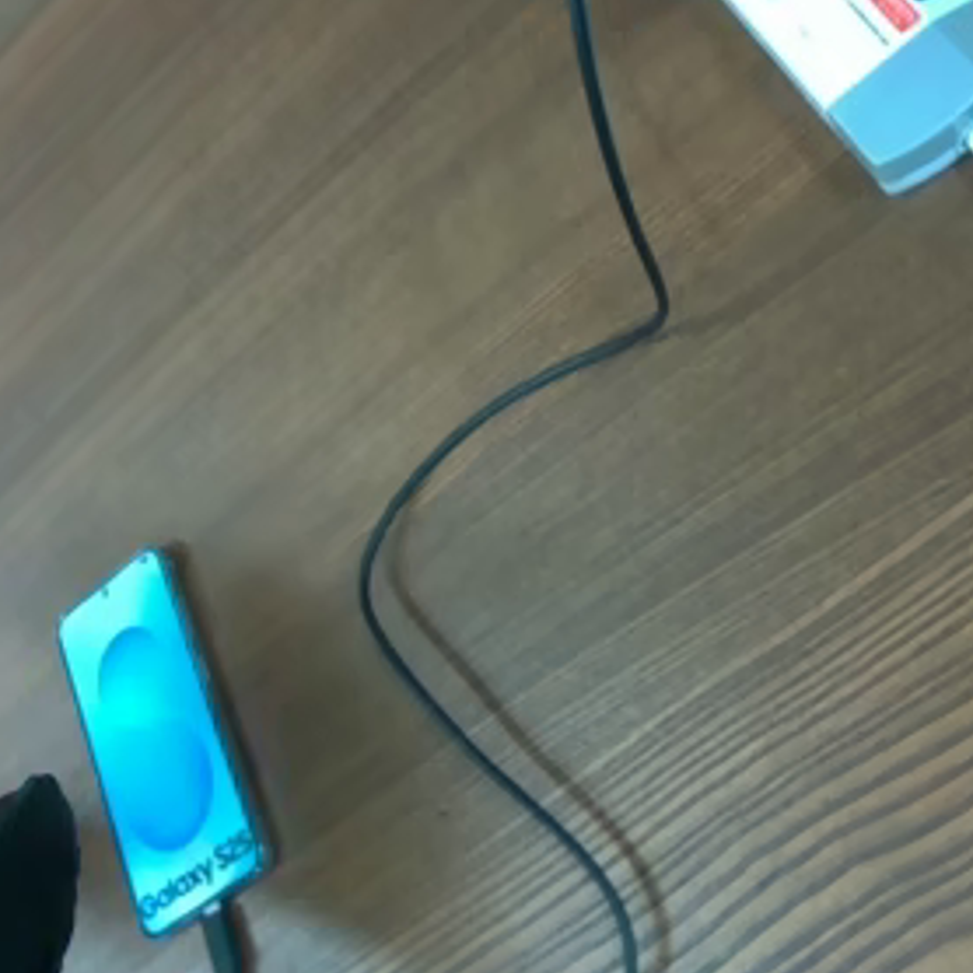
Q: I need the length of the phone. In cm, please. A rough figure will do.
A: The object referred to as the phone is roughly 14 cm long.
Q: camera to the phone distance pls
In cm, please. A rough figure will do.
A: Looking through the camera, the phone is about 46 cm away.
